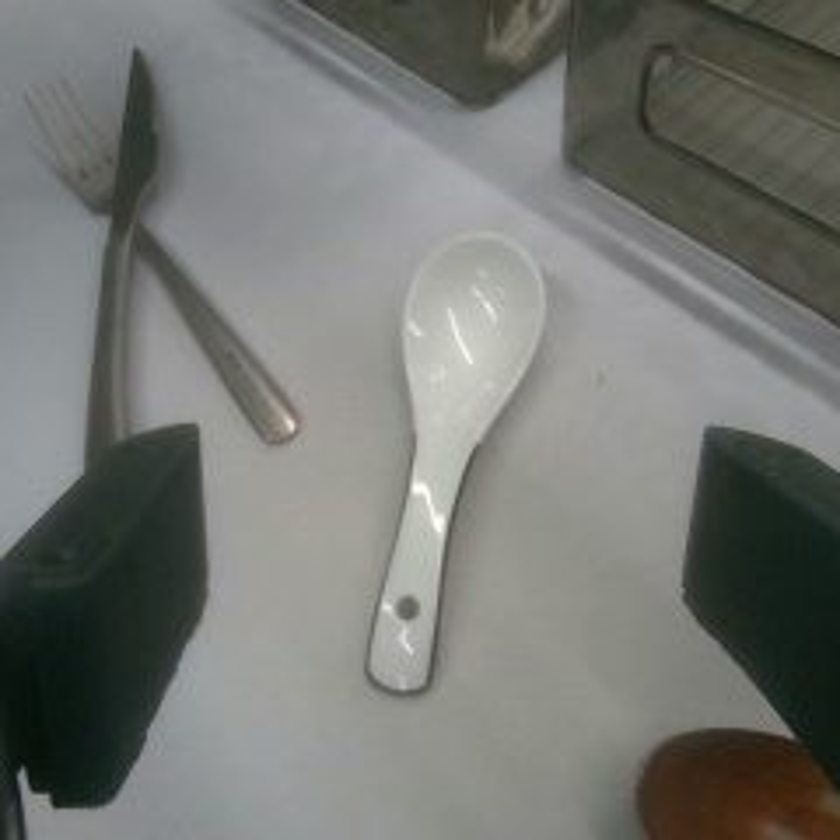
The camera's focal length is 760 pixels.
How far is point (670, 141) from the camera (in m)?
0.226
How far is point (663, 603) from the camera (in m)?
0.193
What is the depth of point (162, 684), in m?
0.082
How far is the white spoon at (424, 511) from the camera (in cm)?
22.0
